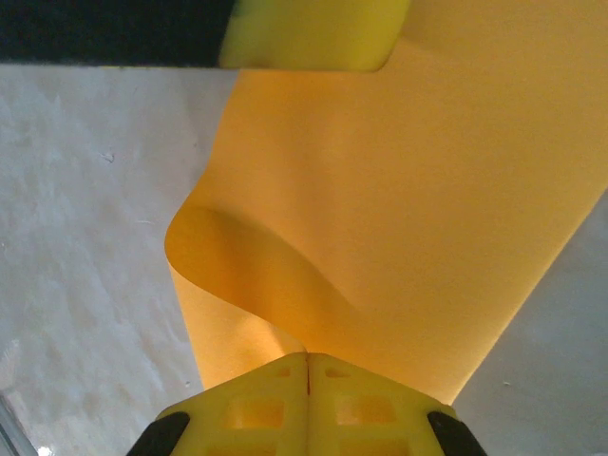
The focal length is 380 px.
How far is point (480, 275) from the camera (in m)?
0.085
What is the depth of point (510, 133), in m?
0.080
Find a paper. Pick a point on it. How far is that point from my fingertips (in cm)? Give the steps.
Where the fingertips would meet: at (306, 373), depth ≈ 9.3 cm
Paper: at (400, 189), depth ≈ 9.1 cm
Ahead = object depth - fingertip depth = 9.1 - 9.3 = -0.2 cm
Right of the fingertips ≈ 2.3 cm
Down from the fingertips ≈ -4.6 cm
Total distance = sqrt(ahead^2 + right^2 + down^2) = sqrt((-0.2)^2 + 2.3^2 + (-4.6)^2) = 5.1 cm
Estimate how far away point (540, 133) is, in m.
0.078
